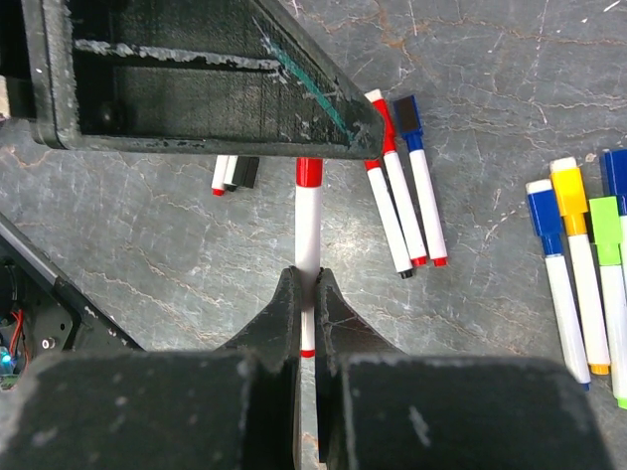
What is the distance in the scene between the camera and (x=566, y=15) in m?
0.215

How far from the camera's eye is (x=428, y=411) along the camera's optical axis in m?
0.032

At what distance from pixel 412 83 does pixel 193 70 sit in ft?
0.588

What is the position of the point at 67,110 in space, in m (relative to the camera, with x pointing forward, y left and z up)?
(0.091, 0.058, 0.029)

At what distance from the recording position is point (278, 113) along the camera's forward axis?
0.108 m

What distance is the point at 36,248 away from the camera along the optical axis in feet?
1.250

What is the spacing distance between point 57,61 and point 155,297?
0.846 ft

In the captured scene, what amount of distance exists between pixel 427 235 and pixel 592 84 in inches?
4.69

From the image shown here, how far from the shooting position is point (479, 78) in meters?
0.231

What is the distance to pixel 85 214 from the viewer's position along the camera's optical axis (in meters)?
0.355

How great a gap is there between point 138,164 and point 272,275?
160 mm

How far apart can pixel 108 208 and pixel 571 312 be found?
35.4cm

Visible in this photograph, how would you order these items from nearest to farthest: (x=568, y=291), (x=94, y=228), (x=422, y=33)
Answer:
(x=568, y=291), (x=422, y=33), (x=94, y=228)

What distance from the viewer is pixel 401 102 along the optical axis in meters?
0.236

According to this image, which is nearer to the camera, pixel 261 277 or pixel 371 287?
pixel 371 287

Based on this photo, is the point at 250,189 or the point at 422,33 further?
the point at 250,189

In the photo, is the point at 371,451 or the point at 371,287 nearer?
the point at 371,451

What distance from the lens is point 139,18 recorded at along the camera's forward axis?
99 millimetres

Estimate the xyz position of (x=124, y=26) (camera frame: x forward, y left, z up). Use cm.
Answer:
(9.9, 4.8, 5.4)

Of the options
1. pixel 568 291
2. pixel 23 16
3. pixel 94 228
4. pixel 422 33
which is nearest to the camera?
pixel 23 16

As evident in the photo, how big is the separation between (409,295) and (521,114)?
0.124m

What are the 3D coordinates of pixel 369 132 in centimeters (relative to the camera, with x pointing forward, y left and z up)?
(11.0, -1.6, 2.9)

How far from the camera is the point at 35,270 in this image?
1.220ft
